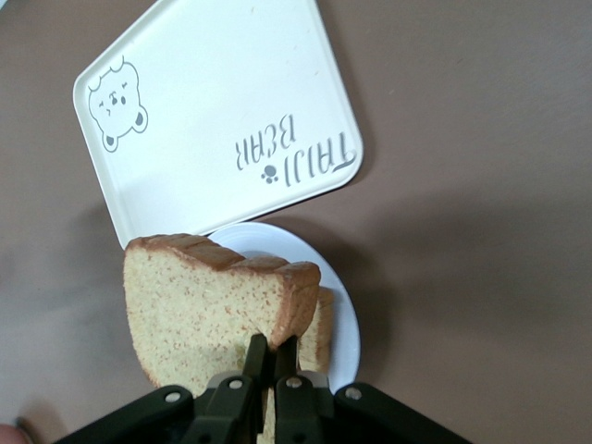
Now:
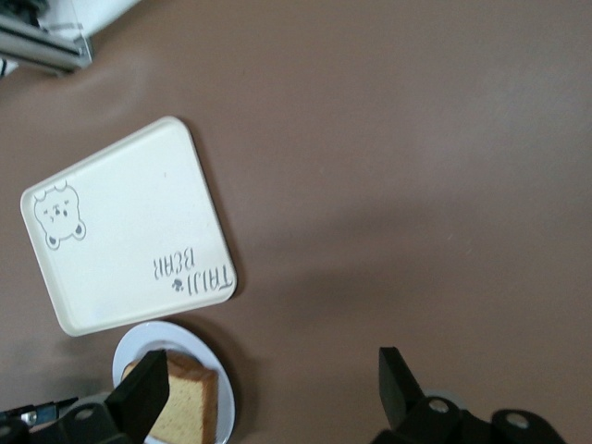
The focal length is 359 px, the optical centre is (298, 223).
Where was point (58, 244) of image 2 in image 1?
[116, 144]
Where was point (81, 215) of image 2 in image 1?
[142, 98]
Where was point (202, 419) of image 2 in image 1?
[314, 356]
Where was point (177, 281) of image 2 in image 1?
[268, 169]
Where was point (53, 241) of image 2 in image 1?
[110, 142]
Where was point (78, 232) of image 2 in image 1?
[138, 123]
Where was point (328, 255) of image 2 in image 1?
[534, 84]
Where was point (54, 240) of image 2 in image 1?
[111, 139]
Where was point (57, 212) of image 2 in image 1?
[114, 101]
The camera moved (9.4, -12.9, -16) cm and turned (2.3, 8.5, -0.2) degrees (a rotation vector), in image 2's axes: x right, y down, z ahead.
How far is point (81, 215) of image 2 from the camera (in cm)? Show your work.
Match in image 1: (142, 98)
Lens distortion: small
Corrected for the turn = (142, 98) rotated by (-2.3, -8.5, 0.2) degrees = (77, 104)
Disparity in y = 104 - 215 = -111 px
Pixels from centre = 104 - 223 = -119 px
Depth = (focal length · move down - pixels from centre · move ahead) / disparity = (359 · (-12.9) - (-119) · (-16)) / (-111) = (-4631.1 - 1904) / (-111) = -6535.1 / (-111) = 58.9 cm
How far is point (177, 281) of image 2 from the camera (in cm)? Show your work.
Match in image 1: (268, 169)
Lens distortion: small
Corrected for the turn = (268, 169) rotated by (-2.3, -8.5, 0.2) degrees = (214, 182)
Disparity in y = 182 - 281 = -99 px
Pixels from centre = 182 - 223 = -41 px
Depth = (focal length · move down - pixels from centre · move ahead) / disparity = (359 · (-12.9) - (-41) · (-16)) / (-99) = (-4631.1 - 656) / (-99) = -5287.1 / (-99) = 53.4 cm
